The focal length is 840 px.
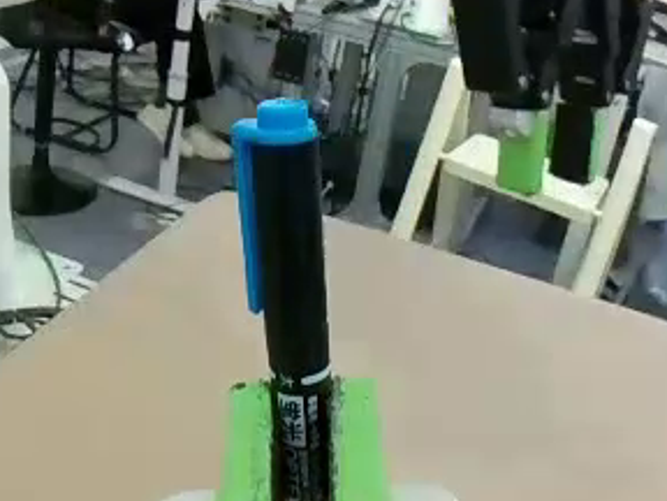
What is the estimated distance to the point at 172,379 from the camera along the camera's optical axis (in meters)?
0.514

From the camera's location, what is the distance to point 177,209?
2.479 meters

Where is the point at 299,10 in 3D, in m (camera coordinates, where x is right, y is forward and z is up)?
(-0.086, 2.181, 0.637)

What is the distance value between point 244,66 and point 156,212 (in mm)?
681

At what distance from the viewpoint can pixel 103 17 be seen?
2.288 m

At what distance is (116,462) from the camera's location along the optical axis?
439 mm

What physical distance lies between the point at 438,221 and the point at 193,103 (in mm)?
1326

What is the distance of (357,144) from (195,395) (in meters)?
1.829

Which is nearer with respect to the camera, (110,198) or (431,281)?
(431,281)

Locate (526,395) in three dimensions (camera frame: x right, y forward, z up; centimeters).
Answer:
(13.4, 56.7, -10.0)

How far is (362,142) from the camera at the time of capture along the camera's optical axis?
2.284 metres

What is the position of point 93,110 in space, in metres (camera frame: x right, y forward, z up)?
(-0.890, 3.026, 0.523)

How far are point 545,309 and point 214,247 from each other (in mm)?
276

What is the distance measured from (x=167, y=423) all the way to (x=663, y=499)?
1.014ft

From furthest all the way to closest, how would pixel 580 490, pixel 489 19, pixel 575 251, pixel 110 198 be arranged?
pixel 110 198 > pixel 575 251 > pixel 580 490 > pixel 489 19

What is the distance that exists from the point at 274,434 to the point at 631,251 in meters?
2.880

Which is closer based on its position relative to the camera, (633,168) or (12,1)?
(12,1)

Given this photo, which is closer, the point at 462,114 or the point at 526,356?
the point at 526,356

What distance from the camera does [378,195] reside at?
2315 millimetres

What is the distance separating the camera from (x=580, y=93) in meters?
0.388

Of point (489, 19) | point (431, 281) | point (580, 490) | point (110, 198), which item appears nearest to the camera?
point (489, 19)

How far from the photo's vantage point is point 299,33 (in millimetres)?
2213

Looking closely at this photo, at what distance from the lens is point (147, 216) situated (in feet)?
8.061
